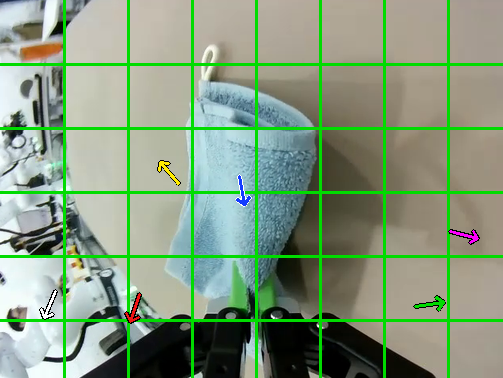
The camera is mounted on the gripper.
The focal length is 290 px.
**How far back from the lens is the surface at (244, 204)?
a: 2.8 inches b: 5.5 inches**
b

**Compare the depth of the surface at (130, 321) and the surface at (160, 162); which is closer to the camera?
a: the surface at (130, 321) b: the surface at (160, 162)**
b

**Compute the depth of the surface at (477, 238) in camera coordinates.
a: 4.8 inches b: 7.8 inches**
a

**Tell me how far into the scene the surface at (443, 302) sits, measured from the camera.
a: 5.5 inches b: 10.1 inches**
a

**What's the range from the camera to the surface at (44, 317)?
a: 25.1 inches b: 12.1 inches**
a

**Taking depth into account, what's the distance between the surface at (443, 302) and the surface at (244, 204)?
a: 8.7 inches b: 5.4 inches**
b

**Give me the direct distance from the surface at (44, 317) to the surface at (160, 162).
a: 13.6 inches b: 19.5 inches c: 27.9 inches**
c

